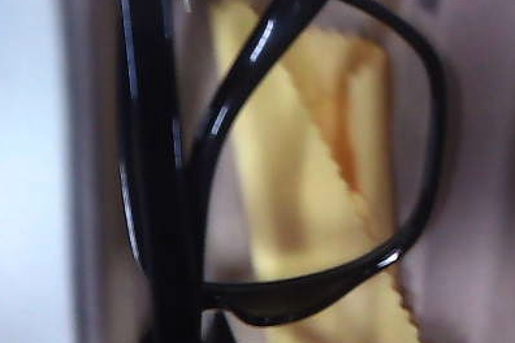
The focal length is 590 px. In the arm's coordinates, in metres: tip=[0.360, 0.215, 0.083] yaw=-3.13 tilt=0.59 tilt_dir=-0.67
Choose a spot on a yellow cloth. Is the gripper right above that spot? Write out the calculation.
Yellow cloth: at (310, 166)
Where the gripper would land: (235, 276)
Offset right in the picture: about 0.010 m
Offset up in the picture: about 0.021 m
Picture right, in the arm's axes = (cos(yaw), sin(yaw)) = (cos(-3.13), sin(-3.13)) = (-1.000, -0.012)
Picture up, in the arm's axes = (-sin(yaw), cos(yaw)) = (0.012, -1.000)
Move = offset right * picture right + offset up * picture up = 0.010 * (-1.000, -0.012) + 0.021 * (0.012, -1.000) = (-0.010, -0.021) m
New position = tip + move = (0.360, 0.215) + (-0.010, -0.021) = (0.350, 0.194) m
Distance to move = sqrt((-0.010)^2 + (-0.021)^2) = 0.023 m
Lined up (within 0.02 m)? 0.023 >= 0.02, so no
